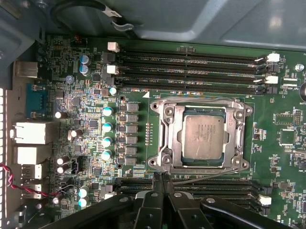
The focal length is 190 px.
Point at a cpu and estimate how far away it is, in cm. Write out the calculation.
Location: (202, 141)
Endpoints: (202, 115), (202, 159)
Size in pixels = 159 - 115 = 44 px
Physical size: about 4.3 cm
Depth = focal length * physical size / size in pixels = 190 * 4.3 / 44 = 18.6 cm
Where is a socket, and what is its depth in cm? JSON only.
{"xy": [165, 138], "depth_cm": 18.4}
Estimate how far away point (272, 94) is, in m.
0.194
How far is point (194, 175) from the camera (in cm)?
19.2
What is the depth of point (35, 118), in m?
0.175
